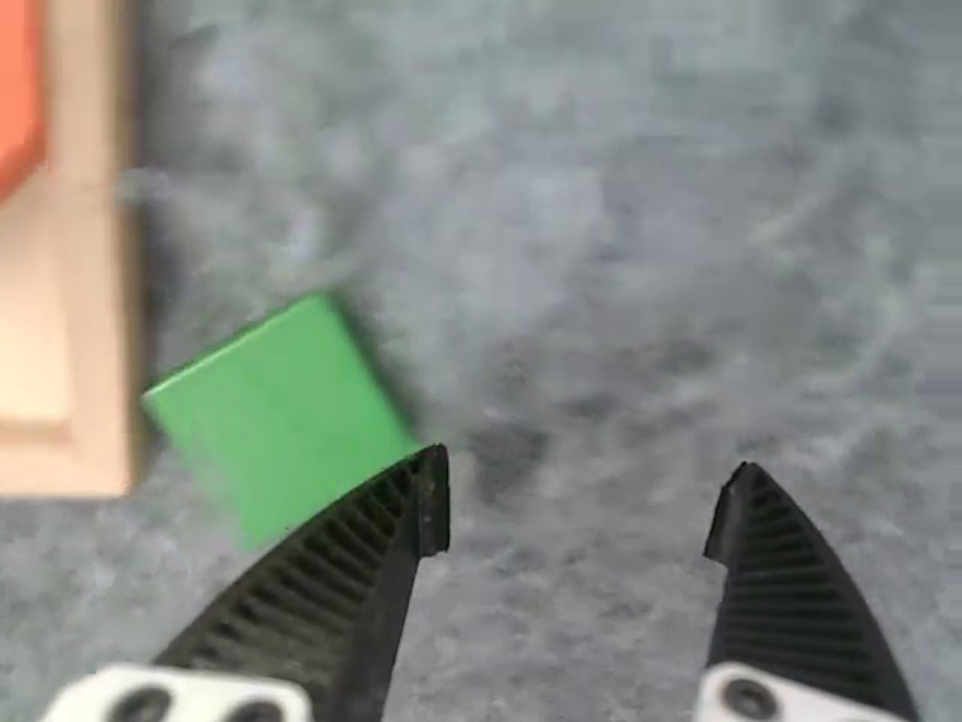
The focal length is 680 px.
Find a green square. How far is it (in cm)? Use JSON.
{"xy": [278, 414], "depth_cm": 12.4}
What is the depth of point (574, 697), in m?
0.154
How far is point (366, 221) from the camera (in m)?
0.126
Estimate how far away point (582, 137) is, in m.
0.126
